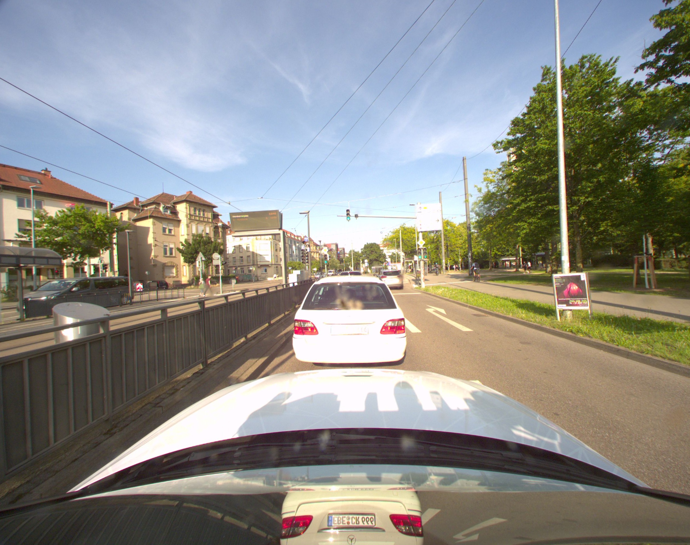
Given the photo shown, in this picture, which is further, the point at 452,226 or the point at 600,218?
the point at 452,226

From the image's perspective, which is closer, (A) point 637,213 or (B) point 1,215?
(A) point 637,213

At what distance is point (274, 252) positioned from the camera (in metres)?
78.0

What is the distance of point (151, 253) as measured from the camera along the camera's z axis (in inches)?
1724

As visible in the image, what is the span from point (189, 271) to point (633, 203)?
55283 millimetres

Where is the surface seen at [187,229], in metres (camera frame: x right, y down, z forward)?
(-29.79, -7.48, 47.32)

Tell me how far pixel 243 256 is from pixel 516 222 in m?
72.2

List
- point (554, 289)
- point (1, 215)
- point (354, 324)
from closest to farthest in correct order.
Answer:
point (354, 324) < point (554, 289) < point (1, 215)

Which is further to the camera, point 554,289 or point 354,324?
point 554,289

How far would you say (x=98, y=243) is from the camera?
97.4 feet

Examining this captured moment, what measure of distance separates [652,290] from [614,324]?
7474 millimetres

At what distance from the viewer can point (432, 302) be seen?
39.1ft

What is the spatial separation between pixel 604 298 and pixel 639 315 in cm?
335

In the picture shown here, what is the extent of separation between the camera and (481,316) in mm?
8428

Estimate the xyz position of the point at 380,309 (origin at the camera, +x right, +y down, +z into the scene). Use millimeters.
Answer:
(431, 541, 3641)

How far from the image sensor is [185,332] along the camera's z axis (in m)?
3.29

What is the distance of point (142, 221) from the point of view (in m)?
44.9

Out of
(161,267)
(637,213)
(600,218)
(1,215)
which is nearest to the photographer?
(637,213)

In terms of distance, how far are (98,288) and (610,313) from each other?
24.1 metres

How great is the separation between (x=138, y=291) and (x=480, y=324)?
19.7m

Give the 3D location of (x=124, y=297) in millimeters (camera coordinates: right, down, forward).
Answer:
(-13703, 1577, 15674)

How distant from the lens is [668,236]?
39.2 feet

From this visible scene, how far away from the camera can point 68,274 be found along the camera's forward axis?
108 ft
